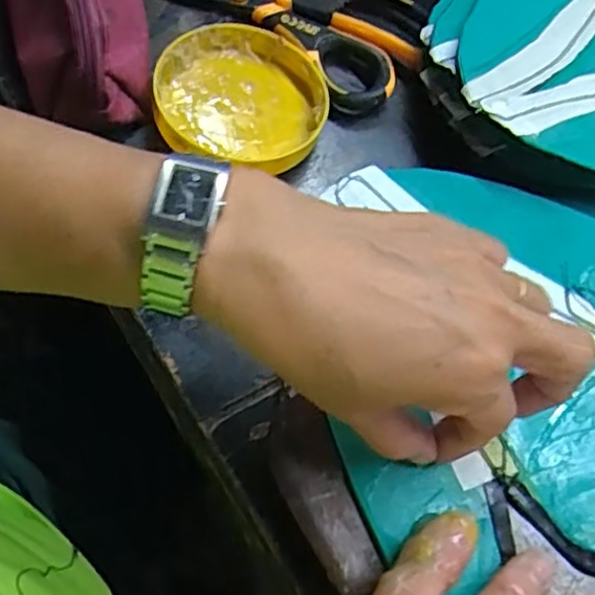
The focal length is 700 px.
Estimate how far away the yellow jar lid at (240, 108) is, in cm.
38.1
